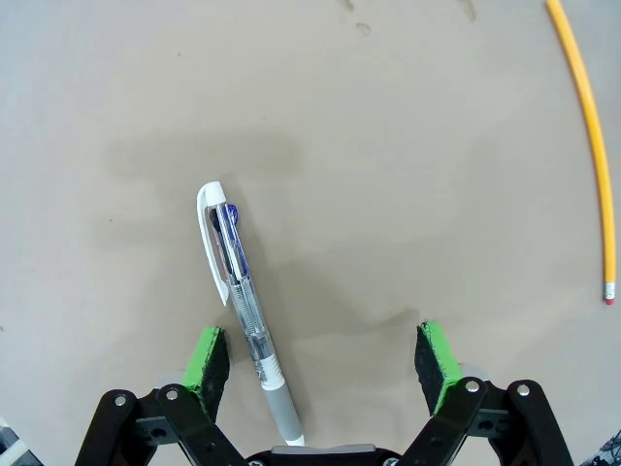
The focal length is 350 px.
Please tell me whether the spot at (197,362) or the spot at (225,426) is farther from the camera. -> The spot at (225,426).
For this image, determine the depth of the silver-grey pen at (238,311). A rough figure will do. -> 14 centimetres.
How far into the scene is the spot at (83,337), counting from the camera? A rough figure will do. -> 15 centimetres.
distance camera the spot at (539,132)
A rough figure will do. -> 14 centimetres.
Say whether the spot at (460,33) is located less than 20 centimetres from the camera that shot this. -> Yep.
